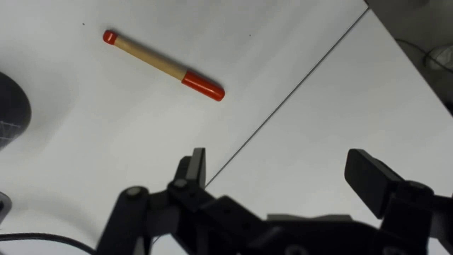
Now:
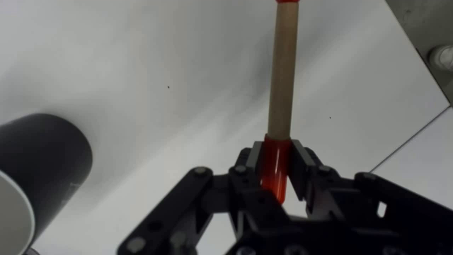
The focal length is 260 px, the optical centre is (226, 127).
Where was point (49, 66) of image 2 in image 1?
out of view
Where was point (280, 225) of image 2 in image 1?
on the gripper
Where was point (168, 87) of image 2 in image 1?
[81, 22]
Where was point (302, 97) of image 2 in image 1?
[217, 17]
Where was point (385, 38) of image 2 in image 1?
out of view
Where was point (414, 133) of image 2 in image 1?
[336, 41]
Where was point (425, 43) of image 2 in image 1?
out of view
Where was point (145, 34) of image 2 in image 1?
out of view
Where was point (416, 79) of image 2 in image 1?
out of view
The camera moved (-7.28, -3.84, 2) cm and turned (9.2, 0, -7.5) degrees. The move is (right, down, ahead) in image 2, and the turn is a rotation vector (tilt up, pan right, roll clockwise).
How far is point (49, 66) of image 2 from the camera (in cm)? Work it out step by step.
Same point in image 1: out of view, so can't triangulate
Depth by eye ≈ 22.6 cm
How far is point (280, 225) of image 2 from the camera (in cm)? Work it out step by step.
Same point in image 1: it moves with the camera, so can't triangulate
Depth by eye ≈ 8.3 cm
